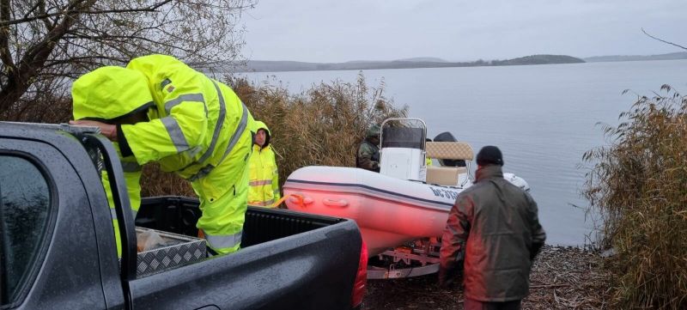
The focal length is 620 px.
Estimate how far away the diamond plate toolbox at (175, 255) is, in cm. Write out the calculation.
Opposite edges: (137, 252), (207, 252)
Physical size ≈ 28.2 cm
Size in pixels = 207 - 137 = 70 px
Distance = focal length * physical size / size in pixels = 620 * 28.2 / 70 = 249.8 cm
